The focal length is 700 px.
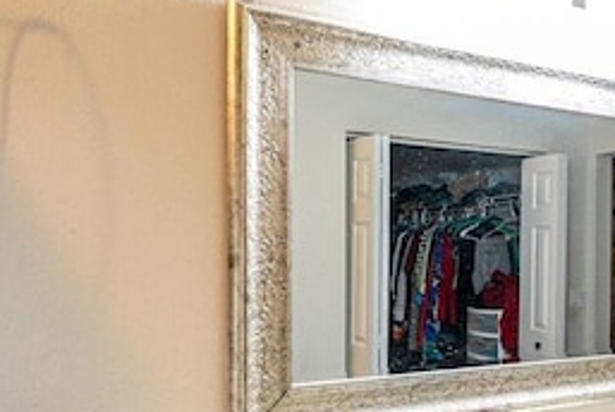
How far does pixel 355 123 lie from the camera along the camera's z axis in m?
1.38

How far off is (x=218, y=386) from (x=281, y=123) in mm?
476

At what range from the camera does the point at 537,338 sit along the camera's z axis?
148 cm

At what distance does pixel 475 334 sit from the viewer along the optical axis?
4.71 feet

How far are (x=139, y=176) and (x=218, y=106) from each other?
18 centimetres

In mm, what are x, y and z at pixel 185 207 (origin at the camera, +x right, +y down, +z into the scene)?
(-195, 5, 1270)

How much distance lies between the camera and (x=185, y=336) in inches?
49.5

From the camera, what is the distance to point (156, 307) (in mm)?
1244

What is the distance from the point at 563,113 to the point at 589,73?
124 millimetres

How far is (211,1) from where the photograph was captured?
131cm

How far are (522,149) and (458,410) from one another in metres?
0.59

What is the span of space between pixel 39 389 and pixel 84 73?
501mm

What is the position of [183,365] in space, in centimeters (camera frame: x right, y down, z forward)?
(-20, 27, 125)

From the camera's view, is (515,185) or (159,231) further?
(515,185)

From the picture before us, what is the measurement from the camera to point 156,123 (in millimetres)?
1264

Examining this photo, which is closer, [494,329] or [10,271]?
[10,271]

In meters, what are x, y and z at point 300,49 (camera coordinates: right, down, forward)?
(0.00, -0.28, 1.33)

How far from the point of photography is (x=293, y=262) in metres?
1.31

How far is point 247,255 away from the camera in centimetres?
127

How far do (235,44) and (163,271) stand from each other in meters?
0.41
